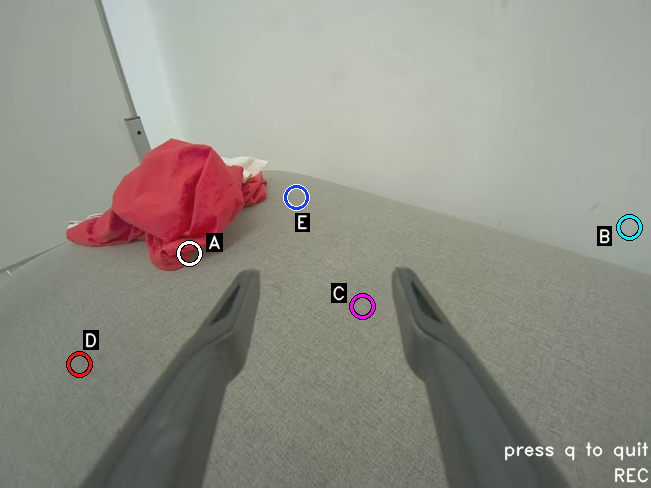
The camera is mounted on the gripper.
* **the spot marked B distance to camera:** 43.2 centimeters
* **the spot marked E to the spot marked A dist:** 17.7 centimeters
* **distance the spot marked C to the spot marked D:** 23.9 centimeters
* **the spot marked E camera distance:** 48.2 centimeters
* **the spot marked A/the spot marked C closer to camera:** the spot marked C
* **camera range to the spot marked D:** 26.7 centimeters
